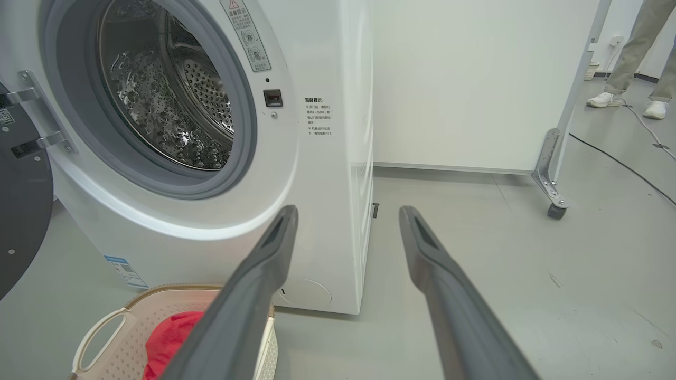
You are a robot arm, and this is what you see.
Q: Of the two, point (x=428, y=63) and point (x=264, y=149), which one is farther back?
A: Point (x=428, y=63).
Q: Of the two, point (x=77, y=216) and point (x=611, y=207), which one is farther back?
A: Point (x=611, y=207).
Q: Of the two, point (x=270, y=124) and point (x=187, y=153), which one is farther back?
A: Point (x=187, y=153).
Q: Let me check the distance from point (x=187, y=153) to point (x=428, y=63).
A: 67.4 cm.
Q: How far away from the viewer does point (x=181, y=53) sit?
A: 62.1 cm.
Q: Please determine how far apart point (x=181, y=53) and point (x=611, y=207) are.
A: 129.9 cm.
